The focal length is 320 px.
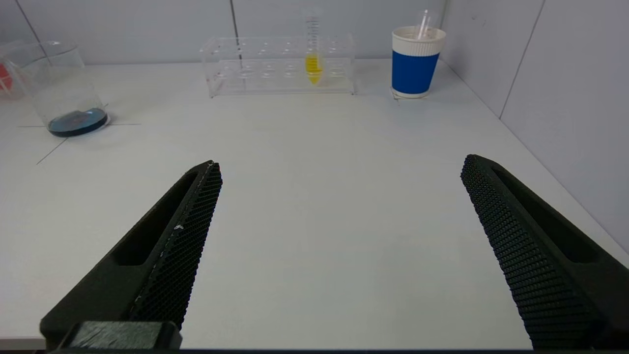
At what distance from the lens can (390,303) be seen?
0.232m

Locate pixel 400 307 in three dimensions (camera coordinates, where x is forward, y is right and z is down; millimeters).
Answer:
(229, 60, 91)

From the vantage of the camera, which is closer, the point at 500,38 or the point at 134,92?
the point at 500,38

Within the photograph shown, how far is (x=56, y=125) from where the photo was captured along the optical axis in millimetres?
420

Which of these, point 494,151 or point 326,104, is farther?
point 326,104

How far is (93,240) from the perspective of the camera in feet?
0.934

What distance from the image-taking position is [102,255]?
272 mm

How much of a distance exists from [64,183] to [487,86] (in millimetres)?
570

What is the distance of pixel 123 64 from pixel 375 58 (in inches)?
20.71

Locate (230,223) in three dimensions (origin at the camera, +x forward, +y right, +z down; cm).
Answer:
(29.8, -8.0, 4.0)

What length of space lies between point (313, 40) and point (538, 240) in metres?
0.590

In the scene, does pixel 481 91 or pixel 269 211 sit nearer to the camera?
pixel 269 211

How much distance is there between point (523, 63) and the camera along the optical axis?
392 mm

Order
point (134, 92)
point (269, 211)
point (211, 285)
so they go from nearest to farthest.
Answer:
point (211, 285) < point (269, 211) < point (134, 92)

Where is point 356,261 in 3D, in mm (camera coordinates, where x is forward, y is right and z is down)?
(262, 32, 66)

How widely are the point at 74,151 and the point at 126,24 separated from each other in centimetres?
35.3

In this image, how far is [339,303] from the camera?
0.765ft

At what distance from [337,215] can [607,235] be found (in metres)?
0.238

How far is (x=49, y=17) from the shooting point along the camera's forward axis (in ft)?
2.001

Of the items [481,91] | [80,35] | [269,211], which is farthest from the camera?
[80,35]

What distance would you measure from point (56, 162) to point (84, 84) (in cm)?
11.3

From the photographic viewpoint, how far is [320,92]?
1.724ft

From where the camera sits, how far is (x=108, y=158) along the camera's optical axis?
38.8 centimetres
